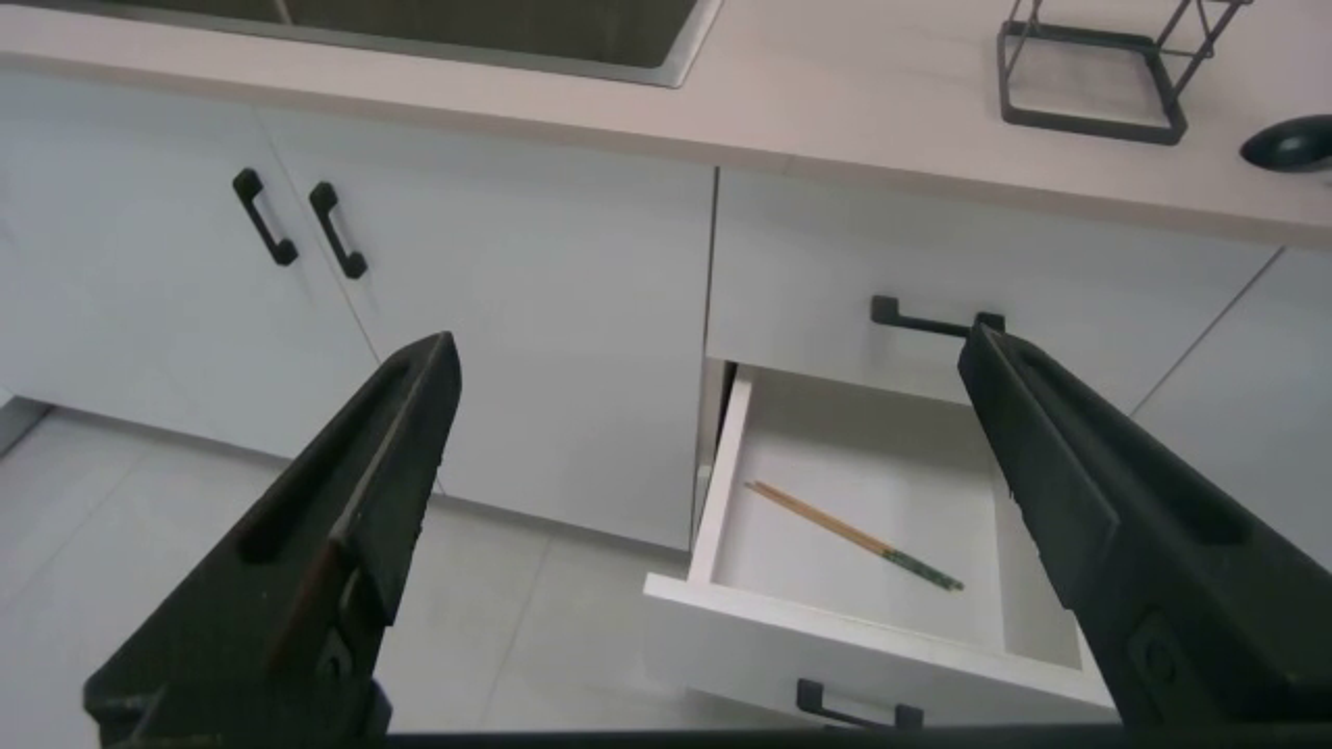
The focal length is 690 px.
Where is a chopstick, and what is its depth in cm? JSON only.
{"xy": [812, 512], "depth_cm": 77.0}
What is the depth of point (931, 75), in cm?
55.4
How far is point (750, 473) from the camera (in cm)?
80.4
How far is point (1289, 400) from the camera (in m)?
0.557
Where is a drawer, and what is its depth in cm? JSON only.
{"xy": [1112, 292], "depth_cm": 51.4}
